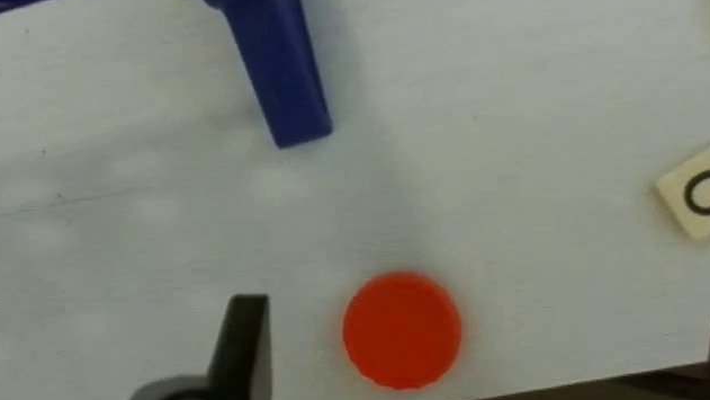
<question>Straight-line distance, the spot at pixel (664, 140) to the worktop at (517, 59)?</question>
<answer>0.042 m.</answer>
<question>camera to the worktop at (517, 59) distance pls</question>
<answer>0.211 m.</answer>
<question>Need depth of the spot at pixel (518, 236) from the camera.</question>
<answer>0.218 m.</answer>
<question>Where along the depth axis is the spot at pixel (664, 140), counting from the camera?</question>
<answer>0.208 m.</answer>
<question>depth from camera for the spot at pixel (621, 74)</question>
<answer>0.208 m.</answer>
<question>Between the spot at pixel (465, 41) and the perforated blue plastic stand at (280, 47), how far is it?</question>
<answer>0.047 m.</answer>
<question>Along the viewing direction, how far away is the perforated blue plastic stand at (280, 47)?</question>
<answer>0.205 m.</answer>
